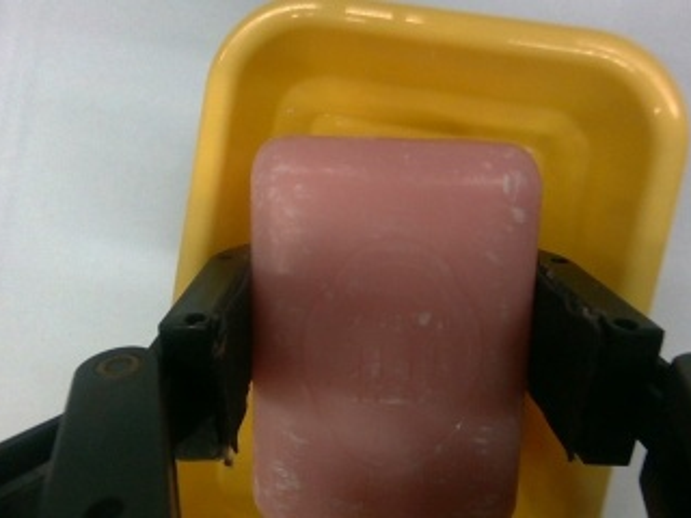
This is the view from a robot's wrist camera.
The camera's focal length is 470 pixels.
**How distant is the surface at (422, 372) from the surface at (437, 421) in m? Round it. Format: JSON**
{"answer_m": 0.01}

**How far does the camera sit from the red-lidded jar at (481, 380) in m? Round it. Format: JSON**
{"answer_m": null}

